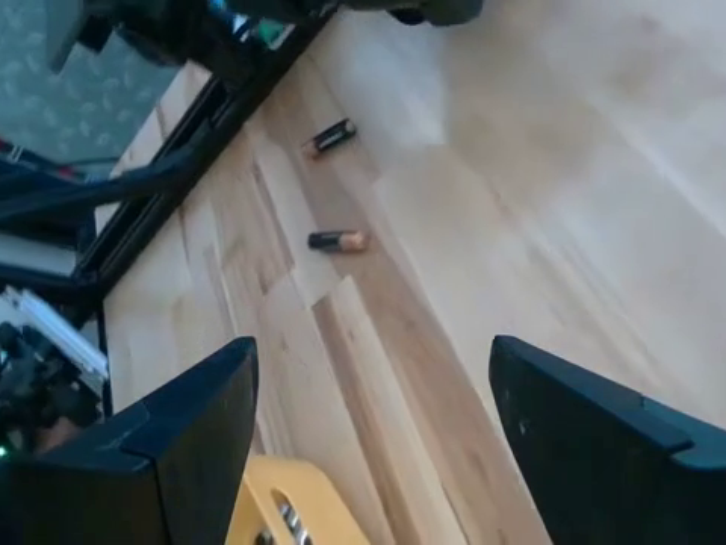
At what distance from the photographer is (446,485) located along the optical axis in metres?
0.271

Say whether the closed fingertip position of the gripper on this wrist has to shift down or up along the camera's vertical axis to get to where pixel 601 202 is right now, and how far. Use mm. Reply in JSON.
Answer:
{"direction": "up", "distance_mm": 54}

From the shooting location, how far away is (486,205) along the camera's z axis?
292mm

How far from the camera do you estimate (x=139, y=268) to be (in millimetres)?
563

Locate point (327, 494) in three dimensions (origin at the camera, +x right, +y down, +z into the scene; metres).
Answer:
(-0.023, 0.137, 0.301)

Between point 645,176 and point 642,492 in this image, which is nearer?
point 642,492

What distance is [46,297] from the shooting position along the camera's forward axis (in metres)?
0.555

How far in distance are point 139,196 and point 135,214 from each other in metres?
0.079

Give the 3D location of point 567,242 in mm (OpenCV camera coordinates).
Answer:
(105, -15, 258)

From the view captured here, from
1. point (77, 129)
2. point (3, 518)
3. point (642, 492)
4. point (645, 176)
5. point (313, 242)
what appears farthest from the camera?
point (77, 129)

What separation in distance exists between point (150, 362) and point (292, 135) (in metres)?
0.281

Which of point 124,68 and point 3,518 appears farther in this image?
point 124,68

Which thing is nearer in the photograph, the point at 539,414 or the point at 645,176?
the point at 539,414

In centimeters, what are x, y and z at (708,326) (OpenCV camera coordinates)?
(14.5, 2.3, 21.4)

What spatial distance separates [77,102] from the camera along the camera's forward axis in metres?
1.945

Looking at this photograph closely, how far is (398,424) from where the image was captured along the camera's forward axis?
298 mm

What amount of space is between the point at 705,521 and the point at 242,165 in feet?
1.496

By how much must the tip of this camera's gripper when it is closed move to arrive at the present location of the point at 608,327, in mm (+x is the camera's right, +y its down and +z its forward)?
(112, 8, 128)

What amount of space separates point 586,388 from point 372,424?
244mm

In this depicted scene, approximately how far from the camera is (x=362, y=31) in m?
0.396

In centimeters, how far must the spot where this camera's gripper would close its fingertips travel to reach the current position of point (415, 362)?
19.5

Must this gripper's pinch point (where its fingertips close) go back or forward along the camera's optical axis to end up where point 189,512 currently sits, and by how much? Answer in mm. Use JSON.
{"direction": "back", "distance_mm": 44}

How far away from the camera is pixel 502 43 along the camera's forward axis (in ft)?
1.009

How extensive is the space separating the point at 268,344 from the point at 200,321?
10.5 cm

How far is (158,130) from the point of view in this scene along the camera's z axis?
604 millimetres

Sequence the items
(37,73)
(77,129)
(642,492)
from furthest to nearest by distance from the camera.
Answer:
1. (77,129)
2. (37,73)
3. (642,492)

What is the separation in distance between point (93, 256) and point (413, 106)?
458 mm
